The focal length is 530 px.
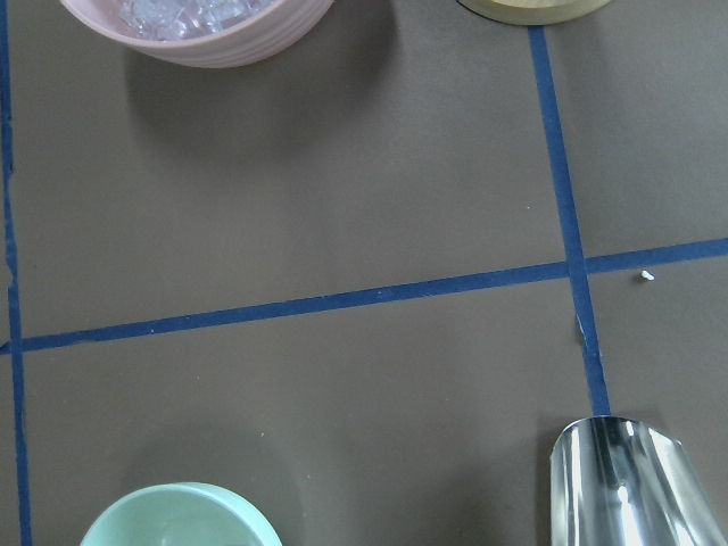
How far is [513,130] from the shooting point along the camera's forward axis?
13.27 inches

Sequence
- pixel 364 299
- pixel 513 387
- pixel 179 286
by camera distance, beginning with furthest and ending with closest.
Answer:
pixel 179 286
pixel 364 299
pixel 513 387

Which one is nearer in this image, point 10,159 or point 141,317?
point 141,317

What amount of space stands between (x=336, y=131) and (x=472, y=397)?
7.76 inches

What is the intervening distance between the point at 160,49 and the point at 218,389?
0.717 ft

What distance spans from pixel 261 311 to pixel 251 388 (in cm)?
5.2

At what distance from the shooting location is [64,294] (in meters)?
0.387

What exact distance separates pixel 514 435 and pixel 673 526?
92 millimetres

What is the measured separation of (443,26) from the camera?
352 millimetres

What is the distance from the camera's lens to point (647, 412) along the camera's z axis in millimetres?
309

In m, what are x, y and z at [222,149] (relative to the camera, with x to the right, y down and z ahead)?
(-0.101, -0.086, 0.373)

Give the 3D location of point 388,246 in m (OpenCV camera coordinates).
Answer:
(0.015, -0.016, 0.346)

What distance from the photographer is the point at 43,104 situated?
404mm

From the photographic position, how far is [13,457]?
383mm

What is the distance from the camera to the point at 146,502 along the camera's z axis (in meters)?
0.319

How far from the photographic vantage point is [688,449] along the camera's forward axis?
304 millimetres

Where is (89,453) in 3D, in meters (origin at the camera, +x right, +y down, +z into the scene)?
(-0.196, 0.129, 0.372)

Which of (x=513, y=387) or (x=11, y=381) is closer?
(x=513, y=387)

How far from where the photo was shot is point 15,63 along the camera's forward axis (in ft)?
1.355

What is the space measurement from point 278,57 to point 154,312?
200 millimetres

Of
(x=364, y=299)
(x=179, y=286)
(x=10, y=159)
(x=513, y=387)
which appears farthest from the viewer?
(x=10, y=159)
